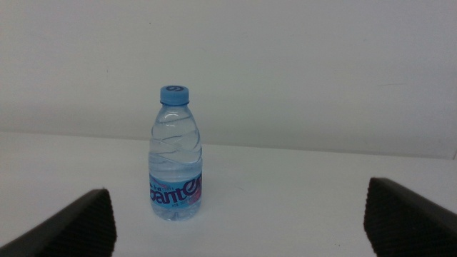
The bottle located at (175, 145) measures 61 mm across.
